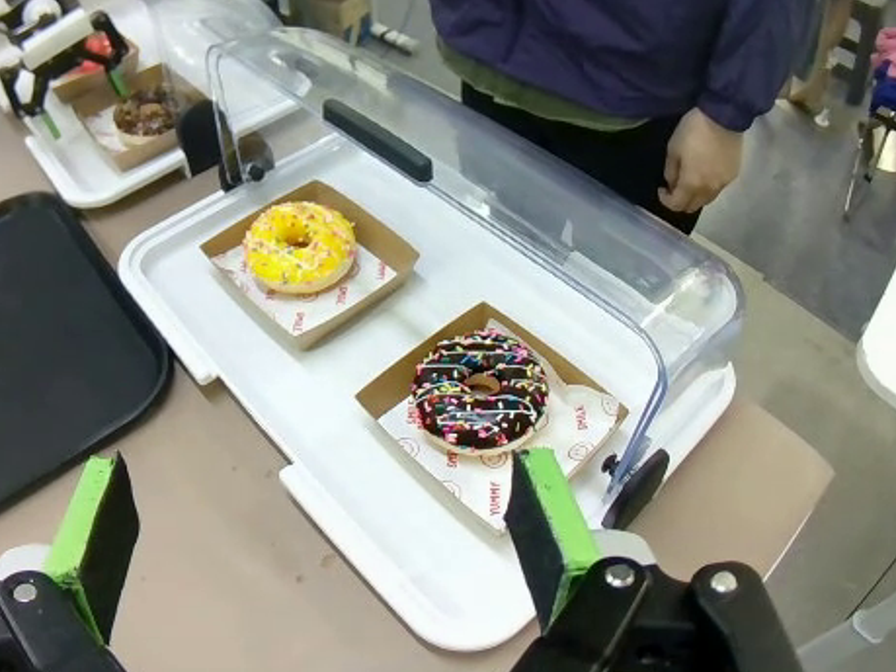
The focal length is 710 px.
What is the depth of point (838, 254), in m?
1.73
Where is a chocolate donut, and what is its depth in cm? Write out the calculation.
Pixel: (479, 387)
Edges: (416, 411), (543, 376)
Size in the image = √((543 − 416)² + (411 − 376)²) = 132 px
Real size ≈ 9.1 cm
Distance = focal length × real size / size in the image = 710 × 9.1 / 132 = 48.9 cm
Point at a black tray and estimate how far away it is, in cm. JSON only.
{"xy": [6, 348], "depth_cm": 56.6}
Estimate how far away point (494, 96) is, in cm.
78.7
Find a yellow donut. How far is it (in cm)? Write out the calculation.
Pixel: (301, 245)
Edges: (244, 248), (354, 248)
Size in the image = 354 − 244 = 110 px
Real size ≈ 9.1 cm
Distance = focal length × real size / size in the image = 710 × 9.1 / 110 = 58.7 cm
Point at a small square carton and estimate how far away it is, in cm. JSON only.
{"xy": [301, 319], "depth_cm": 55.8}
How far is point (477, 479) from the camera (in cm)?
44.1
